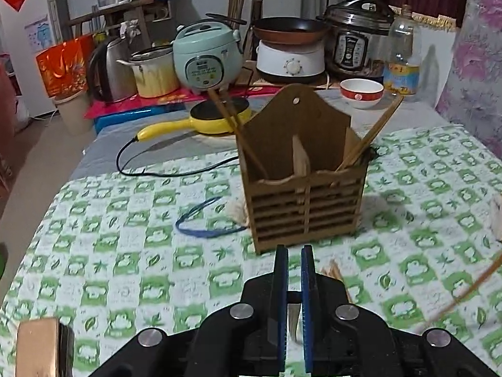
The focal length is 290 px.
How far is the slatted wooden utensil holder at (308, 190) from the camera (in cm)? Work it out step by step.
Physical size ~ 19.8 cm
Opposite edges: (286, 86), (319, 239)
Apparent size = sqrt((319 - 286)**2 + (239 - 86)**2) = 157 px
Distance from the camera = focal length * physical size / apparent size = 290 * 19.8 / 157 = 36.6 cm
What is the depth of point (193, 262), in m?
0.36
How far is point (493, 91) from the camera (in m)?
0.60
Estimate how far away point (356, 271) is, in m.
0.35
